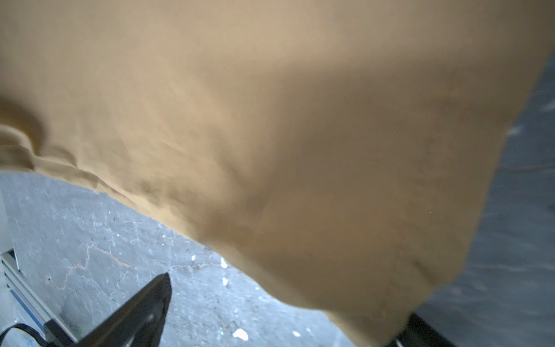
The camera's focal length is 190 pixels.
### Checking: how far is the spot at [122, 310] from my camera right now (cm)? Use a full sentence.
The spot at [122, 310] lies at roughly 7 centimetres from the camera.

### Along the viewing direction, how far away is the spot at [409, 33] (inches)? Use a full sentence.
From the lens, the spot at [409, 33] is about 3 inches away.

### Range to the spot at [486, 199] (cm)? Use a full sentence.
The spot at [486, 199] appears at a camera distance of 7 centimetres.

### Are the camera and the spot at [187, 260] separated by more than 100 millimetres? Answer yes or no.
yes

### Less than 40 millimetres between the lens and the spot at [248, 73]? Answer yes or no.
no

